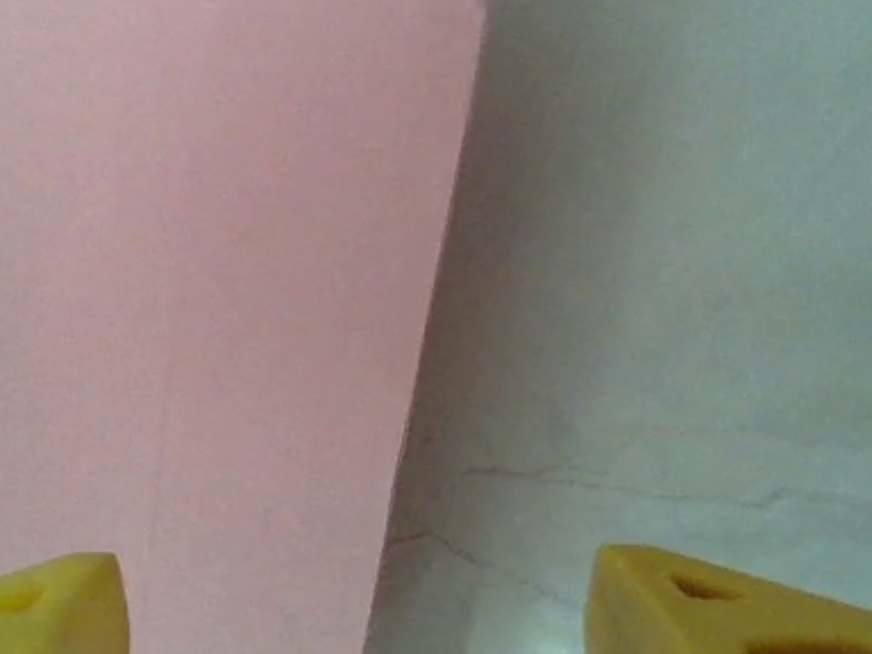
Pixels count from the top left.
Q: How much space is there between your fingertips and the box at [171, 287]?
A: 2.4 in
